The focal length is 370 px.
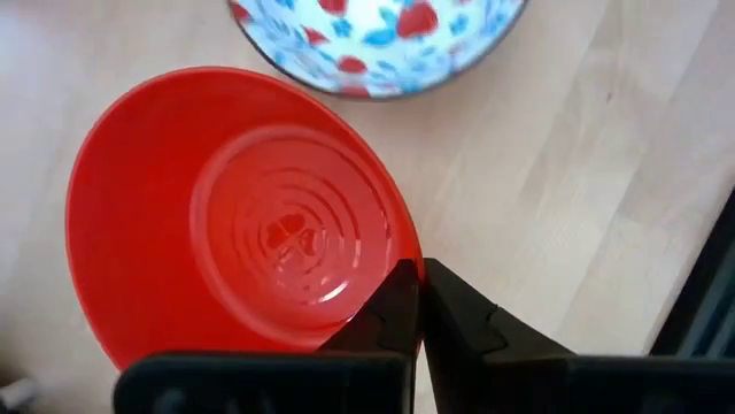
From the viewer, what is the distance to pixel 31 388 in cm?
20.8

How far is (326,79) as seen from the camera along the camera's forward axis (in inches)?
5.56

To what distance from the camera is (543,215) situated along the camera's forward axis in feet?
0.62

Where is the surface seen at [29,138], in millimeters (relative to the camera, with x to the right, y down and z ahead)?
(-188, -40, 202)

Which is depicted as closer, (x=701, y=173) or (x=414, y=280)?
(x=414, y=280)

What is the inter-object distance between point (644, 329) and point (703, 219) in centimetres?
6.3

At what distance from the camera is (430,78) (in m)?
0.14

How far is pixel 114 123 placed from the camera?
4.42 inches

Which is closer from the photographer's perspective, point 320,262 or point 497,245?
point 320,262

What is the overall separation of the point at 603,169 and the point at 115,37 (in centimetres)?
26.5

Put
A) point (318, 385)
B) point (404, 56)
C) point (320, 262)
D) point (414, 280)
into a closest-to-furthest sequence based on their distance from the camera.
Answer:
1. point (318, 385)
2. point (414, 280)
3. point (320, 262)
4. point (404, 56)

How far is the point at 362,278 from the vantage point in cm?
13.2

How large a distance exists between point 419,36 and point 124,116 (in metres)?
0.13

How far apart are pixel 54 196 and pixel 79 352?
0.290ft

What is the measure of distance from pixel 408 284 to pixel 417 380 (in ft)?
0.45

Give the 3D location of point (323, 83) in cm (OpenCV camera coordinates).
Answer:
(-1.8, -4.8, 13.8)

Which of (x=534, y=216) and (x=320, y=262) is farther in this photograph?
(x=534, y=216)

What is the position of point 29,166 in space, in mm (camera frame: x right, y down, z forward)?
(-188, -25, 203)

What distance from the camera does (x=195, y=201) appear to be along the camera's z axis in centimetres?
13.6

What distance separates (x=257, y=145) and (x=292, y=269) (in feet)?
0.15

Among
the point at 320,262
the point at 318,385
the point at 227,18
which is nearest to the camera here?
the point at 318,385

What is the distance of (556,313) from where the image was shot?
0.628 feet

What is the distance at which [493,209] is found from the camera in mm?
190
